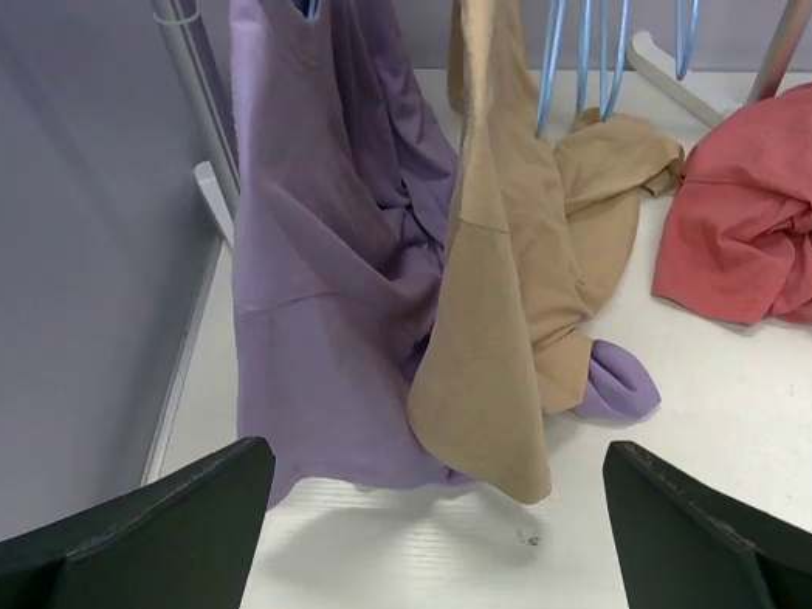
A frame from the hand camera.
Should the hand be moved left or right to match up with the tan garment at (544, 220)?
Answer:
Right.
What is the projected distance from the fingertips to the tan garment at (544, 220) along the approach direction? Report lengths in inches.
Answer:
About 13.0 in.
